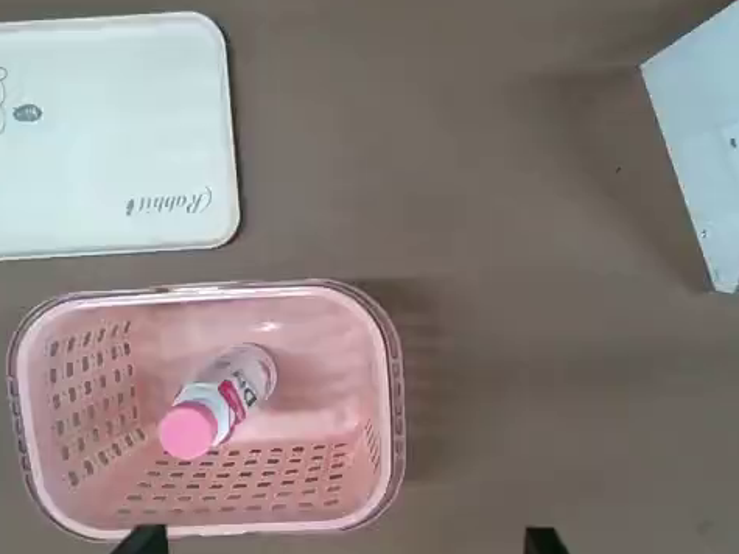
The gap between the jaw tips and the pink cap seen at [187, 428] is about 304 millimeters.
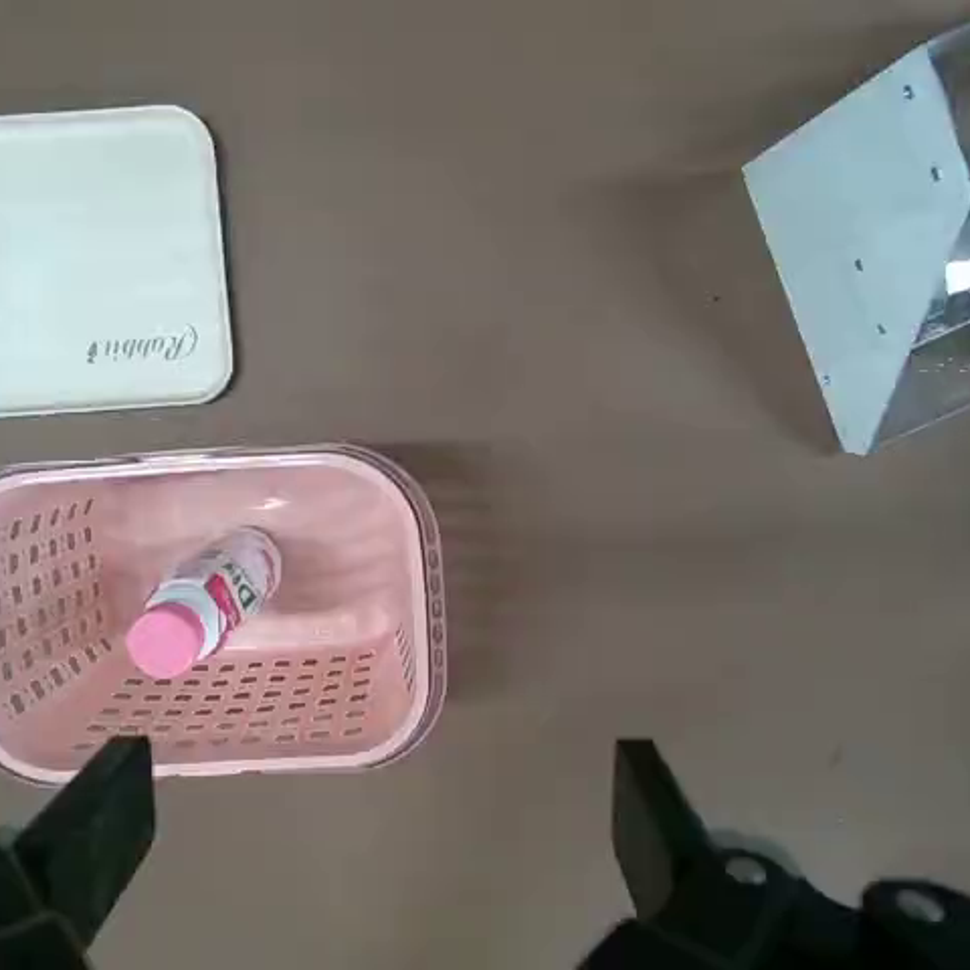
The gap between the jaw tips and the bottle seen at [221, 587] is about 350 millimeters.
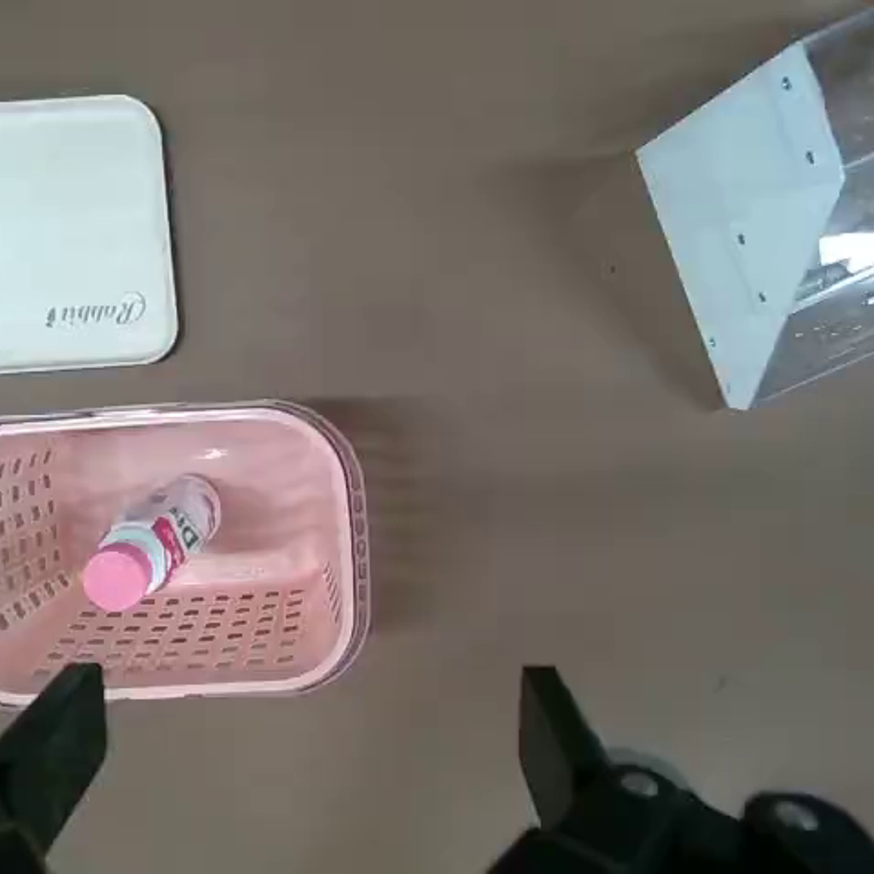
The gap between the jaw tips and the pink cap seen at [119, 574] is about 310 millimeters.
